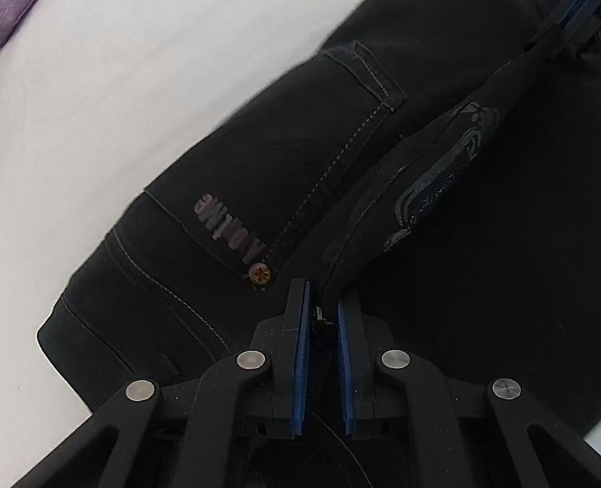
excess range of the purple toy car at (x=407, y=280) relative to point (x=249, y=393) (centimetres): not visible
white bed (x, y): (x=128, y=25)
